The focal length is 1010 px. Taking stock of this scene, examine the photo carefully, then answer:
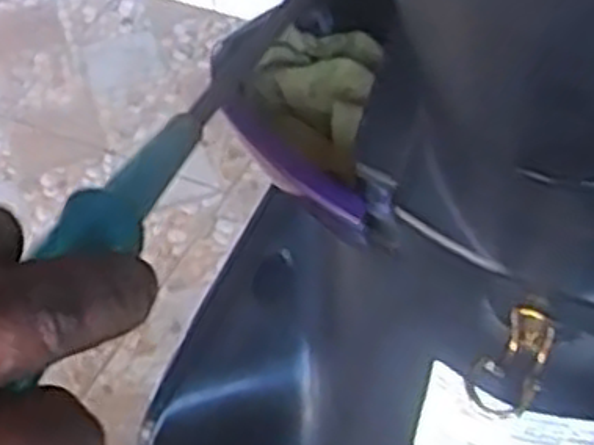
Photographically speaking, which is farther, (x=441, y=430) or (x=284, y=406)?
(x=284, y=406)

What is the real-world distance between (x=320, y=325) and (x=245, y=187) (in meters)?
0.863

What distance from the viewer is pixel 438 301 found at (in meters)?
0.439

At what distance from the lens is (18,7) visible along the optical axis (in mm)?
1819

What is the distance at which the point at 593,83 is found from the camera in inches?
8.26

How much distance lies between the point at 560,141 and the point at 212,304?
41.3 cm

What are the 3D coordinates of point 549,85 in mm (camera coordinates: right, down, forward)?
(51, -28, 216)

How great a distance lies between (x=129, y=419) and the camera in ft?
4.016

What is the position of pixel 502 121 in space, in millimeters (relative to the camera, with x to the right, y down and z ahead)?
(47, -23, 242)

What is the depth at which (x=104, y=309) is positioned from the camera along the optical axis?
0.210 metres

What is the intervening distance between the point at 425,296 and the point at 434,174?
0.098 m

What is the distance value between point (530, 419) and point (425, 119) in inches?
6.02

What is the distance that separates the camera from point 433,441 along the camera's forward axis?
481 mm

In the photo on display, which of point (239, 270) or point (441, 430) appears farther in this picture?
point (239, 270)

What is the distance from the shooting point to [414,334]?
1.541ft

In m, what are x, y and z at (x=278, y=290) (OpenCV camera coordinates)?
(-0.012, 0.042, 0.627)

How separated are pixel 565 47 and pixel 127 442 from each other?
3.440 ft

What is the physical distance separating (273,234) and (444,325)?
183 mm

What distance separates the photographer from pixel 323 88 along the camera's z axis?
19.23 inches

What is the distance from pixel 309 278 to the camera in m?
0.625
